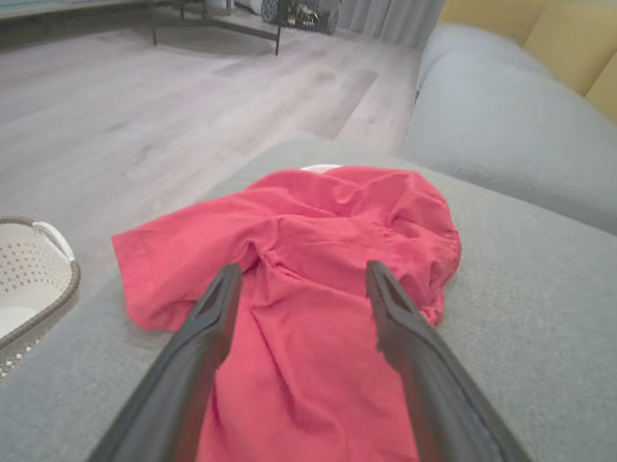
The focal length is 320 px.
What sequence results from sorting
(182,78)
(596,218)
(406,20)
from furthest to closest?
(406,20) > (182,78) > (596,218)

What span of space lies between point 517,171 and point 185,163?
844 millimetres

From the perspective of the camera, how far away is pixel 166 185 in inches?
33.92

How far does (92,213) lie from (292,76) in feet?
4.477

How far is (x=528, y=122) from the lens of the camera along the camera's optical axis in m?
0.663

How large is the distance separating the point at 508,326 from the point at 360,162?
9.45 inches

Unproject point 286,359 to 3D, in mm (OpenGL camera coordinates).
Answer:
(-11, -64, -152)

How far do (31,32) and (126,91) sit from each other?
0.935m

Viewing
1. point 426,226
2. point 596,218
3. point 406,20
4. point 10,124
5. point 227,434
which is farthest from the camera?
point 406,20

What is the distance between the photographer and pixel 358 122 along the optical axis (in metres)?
1.447

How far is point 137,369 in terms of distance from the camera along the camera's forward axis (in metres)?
0.166

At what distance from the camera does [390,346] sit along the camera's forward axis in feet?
0.266

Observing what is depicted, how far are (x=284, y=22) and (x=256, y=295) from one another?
10.350ft

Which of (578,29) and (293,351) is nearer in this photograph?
(293,351)

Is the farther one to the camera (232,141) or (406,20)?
(406,20)

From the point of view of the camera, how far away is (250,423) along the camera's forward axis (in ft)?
0.430

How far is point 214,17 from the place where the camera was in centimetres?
254.3

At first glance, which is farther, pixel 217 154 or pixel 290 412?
pixel 217 154

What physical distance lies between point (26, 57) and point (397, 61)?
2.391 m

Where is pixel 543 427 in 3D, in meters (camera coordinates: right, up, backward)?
(0.132, -0.111, -0.168)

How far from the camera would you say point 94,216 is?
2.409 feet

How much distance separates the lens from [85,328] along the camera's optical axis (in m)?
0.185

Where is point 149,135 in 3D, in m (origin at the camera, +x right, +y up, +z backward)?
(-0.526, 0.318, -1.033)
